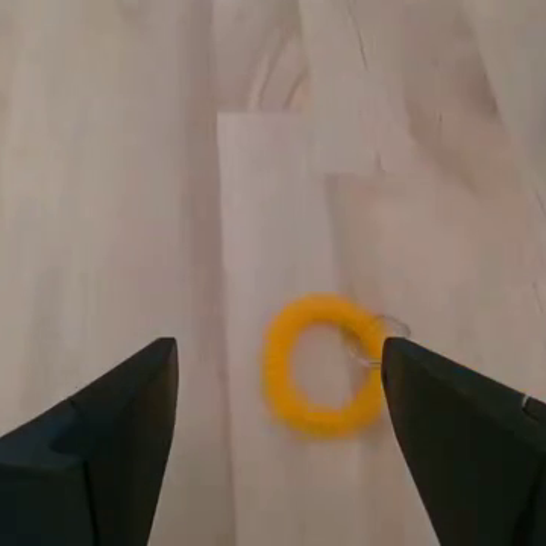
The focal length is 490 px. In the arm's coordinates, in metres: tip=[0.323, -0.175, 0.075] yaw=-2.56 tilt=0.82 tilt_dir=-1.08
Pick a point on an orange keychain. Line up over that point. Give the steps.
Orange keychain: at (317, 419)
Where the gripper would land: (248, 426)
Gap right in the image ≈ 0.026 m
Gap up in the image ≈ 0.002 m
Image right, in the arm's axes = (cos(yaw), sin(yaw)) = (cos(-2.56), sin(-2.56)) = (-0.836, -0.549)
Image up, in the arm's axes = (-sin(yaw), cos(yaw)) = (0.549, -0.836)
Move = gap right * image right + gap up * image up = 0.026 * (-0.836, -0.549) + 0.002 * (0.549, -0.836) = (-0.021, -0.016) m
New position = tip + move = (0.323, -0.175) + (-0.021, -0.016) = (0.302, -0.191) m
Length of the move = sqrt((-0.021)^2 + (-0.016)^2) = 0.026 m
Lined up to begin with (within 0.02 m)? 0.026 >= 0.02, so no
